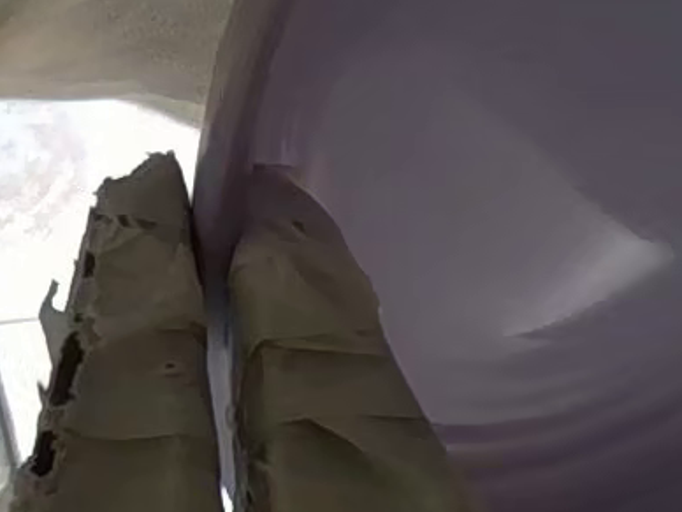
From where the picture was taken, the spot at pixel <619, 171> is about 0.195 m away.
The spot at pixel <456, 21> is at a depth of 0.160 m.
The spot at pixel <236, 208> is at a depth of 0.130 m.
The actual distance between the spot at pixel <34, 69> and the spot at pixel <431, 303> is close to 0.075 m.
The spot at pixel <431, 303> sits 0.184 m from the camera.
The range from the camera to the spot at pixel <34, 69> is 0.186 m.
